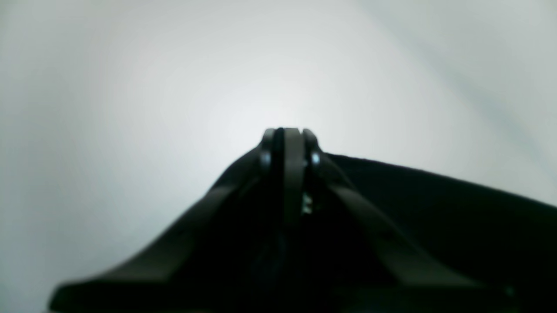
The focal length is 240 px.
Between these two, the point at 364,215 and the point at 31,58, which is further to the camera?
the point at 31,58

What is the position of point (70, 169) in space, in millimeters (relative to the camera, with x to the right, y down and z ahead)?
(-102, 5, 112)

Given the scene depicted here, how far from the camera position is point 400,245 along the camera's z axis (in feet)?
0.20

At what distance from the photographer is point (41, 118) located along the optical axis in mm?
117

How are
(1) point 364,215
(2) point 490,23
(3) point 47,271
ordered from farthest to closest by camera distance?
(2) point 490,23
(3) point 47,271
(1) point 364,215

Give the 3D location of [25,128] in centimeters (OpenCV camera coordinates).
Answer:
(-12.8, -1.5, 11.5)

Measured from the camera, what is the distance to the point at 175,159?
118mm

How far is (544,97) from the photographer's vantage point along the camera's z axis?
14.6 cm

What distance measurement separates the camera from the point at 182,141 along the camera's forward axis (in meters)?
0.12

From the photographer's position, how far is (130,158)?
0.12 metres

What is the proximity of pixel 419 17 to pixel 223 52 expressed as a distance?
0.13m

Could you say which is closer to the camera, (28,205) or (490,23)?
(28,205)

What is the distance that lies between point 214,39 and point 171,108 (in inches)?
1.91

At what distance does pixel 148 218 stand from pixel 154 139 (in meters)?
0.04

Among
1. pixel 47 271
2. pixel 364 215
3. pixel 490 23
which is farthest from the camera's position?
pixel 490 23

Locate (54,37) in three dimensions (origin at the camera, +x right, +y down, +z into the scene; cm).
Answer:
(-12.7, -6.8, 12.9)

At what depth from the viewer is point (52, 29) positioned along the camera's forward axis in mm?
130

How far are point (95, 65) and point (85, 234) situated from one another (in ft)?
0.29

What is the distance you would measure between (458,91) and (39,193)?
0.755 ft

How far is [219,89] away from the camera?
5.12 inches

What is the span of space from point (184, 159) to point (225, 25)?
8.4 cm

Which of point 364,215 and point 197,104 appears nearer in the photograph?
point 364,215

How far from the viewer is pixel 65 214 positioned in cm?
10.7
